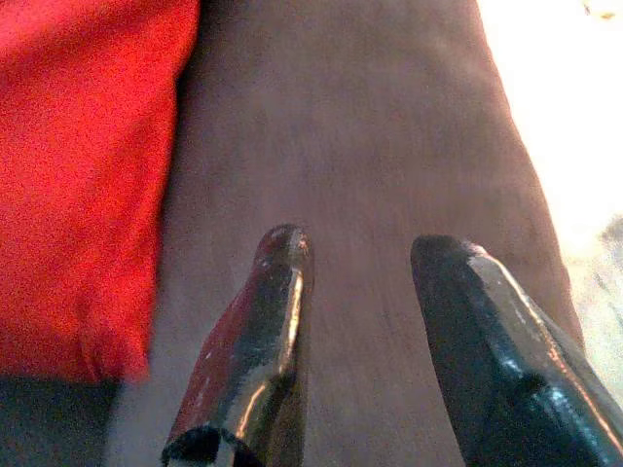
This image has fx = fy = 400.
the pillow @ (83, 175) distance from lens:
214 millimetres.
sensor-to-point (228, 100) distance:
269 millimetres.
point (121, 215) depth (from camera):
226 millimetres.
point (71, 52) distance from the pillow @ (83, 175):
76 millimetres.
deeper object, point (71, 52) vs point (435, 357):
Point (71, 52).
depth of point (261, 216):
216 millimetres.
